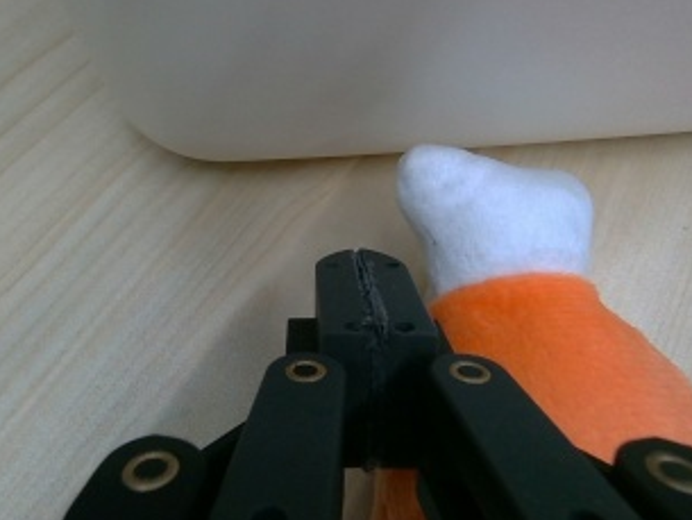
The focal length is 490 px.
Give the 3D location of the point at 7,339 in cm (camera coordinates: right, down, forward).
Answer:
(-8.8, 2.1, 12.1)

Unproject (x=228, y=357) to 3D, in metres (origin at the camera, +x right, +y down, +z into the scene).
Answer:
(-0.031, 0.025, 0.126)

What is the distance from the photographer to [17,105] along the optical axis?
0.148 metres

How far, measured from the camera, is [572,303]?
85 mm

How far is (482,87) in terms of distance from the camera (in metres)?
0.125

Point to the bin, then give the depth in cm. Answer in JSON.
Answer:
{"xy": [423, 66], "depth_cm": 11.5}

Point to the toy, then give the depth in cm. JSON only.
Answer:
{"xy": [559, 364], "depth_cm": 7.9}

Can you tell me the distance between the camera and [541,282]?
0.288ft

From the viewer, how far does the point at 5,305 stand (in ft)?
0.408

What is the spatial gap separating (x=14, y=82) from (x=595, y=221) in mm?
187

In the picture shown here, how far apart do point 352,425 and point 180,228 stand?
84 mm

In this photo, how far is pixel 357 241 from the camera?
142 millimetres

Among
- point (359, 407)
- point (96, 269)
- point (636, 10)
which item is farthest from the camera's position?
point (96, 269)

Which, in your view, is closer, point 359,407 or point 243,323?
point 359,407

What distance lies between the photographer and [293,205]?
0.144 metres

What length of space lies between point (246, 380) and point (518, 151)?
0.358 ft

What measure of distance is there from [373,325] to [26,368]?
0.312ft

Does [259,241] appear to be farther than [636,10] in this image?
Yes

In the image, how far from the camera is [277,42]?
102 millimetres
